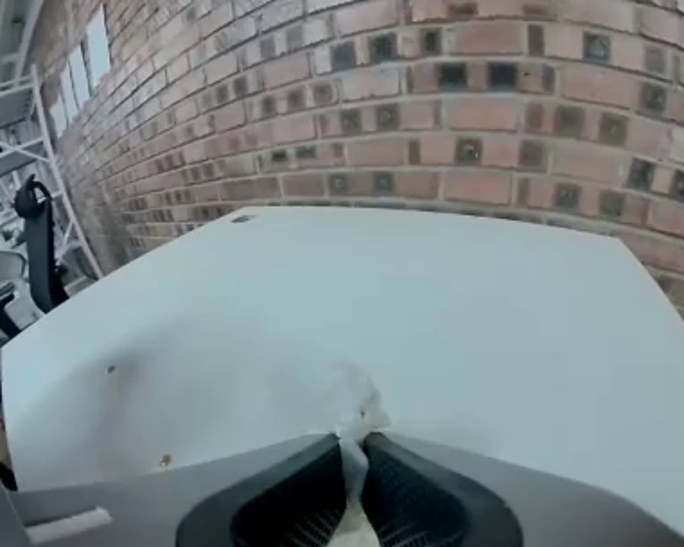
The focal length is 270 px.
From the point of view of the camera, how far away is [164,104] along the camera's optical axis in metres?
0.68

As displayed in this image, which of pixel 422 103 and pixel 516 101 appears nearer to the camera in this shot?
pixel 516 101

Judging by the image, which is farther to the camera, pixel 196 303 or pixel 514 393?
pixel 196 303

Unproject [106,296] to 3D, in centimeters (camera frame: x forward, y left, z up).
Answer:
(33.1, 35.0, -2.7)

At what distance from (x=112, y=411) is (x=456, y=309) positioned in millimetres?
292

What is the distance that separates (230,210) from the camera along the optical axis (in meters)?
0.74

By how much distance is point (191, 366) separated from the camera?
0.19 m

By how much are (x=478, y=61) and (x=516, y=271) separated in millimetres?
333

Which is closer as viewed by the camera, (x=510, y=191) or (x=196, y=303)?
(x=196, y=303)

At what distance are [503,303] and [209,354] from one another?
258 millimetres

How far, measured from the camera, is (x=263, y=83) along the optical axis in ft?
1.70

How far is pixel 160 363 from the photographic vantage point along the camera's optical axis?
199mm

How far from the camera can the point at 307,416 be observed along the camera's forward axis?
14.7 cm

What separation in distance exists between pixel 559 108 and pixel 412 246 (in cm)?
31.9

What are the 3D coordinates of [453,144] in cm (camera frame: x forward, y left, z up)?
(41.4, -18.3, 21.9)

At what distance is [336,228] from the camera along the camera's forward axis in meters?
0.44

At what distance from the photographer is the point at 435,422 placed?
132 millimetres
